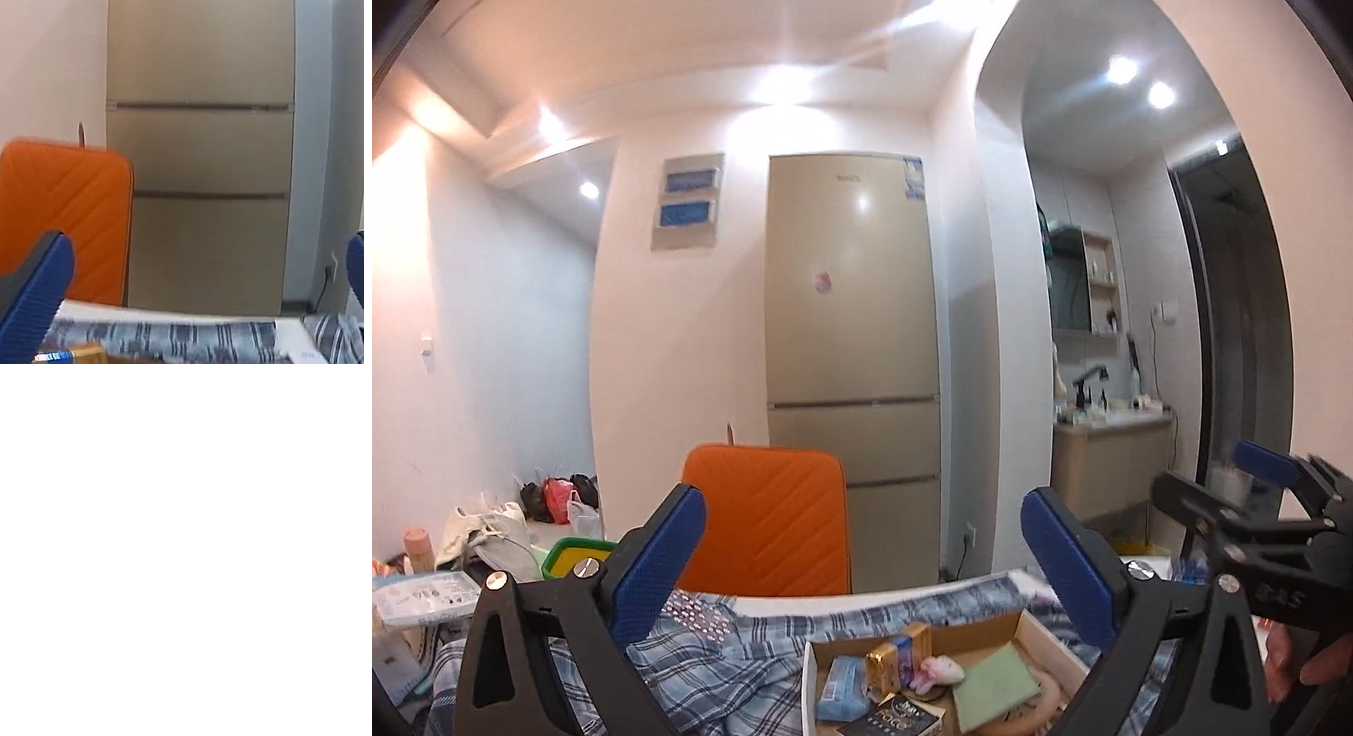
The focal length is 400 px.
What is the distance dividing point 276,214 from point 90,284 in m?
0.61

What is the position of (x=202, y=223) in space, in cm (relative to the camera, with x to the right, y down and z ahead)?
(5.8, 11.6, 112.8)

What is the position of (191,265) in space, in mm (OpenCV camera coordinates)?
(27, 246, 1162)

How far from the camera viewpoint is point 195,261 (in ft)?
3.80

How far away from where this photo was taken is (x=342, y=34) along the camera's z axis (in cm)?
132.7

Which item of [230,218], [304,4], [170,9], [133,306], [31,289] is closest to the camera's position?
[31,289]

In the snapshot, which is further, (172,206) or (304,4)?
(304,4)

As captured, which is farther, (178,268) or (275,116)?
(178,268)

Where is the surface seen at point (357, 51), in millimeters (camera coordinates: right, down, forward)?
(580, -421, 1178)

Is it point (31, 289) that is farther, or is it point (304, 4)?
point (304, 4)

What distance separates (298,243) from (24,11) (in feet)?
5.14

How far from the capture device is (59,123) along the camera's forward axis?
163.5 cm

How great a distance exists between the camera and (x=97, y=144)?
1633mm

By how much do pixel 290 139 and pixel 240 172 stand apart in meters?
0.16

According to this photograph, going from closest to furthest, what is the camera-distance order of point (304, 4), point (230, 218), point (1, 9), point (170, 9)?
point (170, 9) < point (230, 218) < point (304, 4) < point (1, 9)

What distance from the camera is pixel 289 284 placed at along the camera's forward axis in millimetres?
1711

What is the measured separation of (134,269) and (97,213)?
554mm

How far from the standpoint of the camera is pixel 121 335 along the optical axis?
45.3 centimetres

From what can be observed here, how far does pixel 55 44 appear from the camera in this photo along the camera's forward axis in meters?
1.56

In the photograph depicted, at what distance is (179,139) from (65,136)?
2.465ft

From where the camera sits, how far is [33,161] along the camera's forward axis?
740mm

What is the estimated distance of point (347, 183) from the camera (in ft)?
4.27

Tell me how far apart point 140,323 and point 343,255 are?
3.380ft
